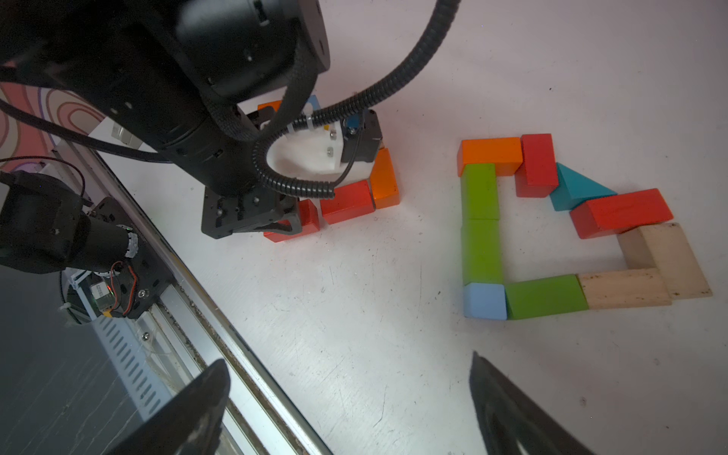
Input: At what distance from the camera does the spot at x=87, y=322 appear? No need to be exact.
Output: I'd say 14 in.
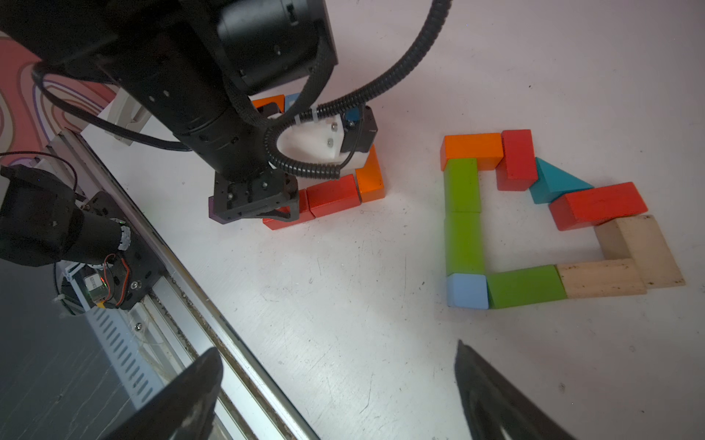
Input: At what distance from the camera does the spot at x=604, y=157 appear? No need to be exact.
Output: I'd say 11 in.
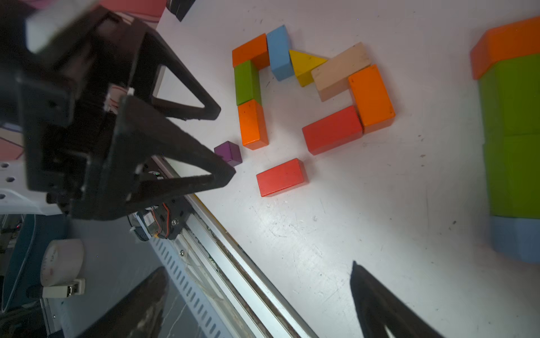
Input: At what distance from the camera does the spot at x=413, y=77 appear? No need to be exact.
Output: I'd say 8 in.
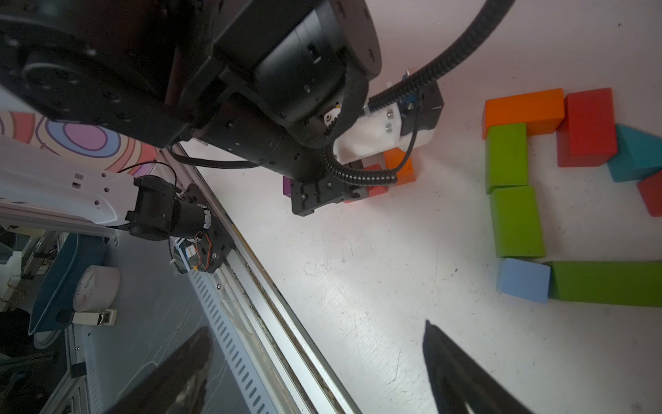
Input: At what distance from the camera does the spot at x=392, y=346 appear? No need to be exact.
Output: I'd say 11 in.
